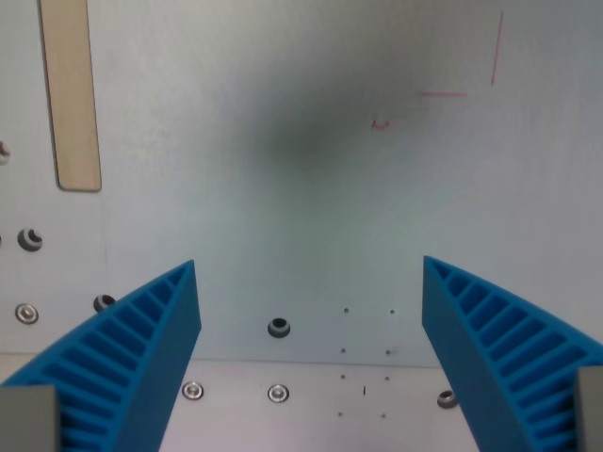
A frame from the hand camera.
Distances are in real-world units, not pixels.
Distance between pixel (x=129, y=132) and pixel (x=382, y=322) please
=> Close to 235 millimeters.
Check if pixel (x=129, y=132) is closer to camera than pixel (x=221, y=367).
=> Yes.
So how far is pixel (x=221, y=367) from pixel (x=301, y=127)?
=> Close to 204 millimeters.
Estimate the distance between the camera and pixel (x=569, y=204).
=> Its depth is about 414 millimeters.
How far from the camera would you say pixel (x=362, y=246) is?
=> About 425 millimeters.
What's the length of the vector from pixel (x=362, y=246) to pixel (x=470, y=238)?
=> 80 millimeters or so.
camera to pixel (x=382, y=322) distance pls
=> Roughly 446 millimeters.
